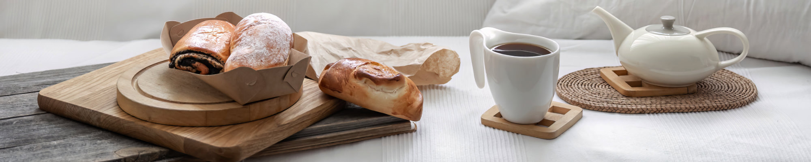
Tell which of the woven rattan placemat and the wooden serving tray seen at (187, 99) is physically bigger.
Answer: the woven rattan placemat
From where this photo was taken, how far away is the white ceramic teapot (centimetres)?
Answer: 108.8 centimeters
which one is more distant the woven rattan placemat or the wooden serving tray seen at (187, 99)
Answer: the woven rattan placemat
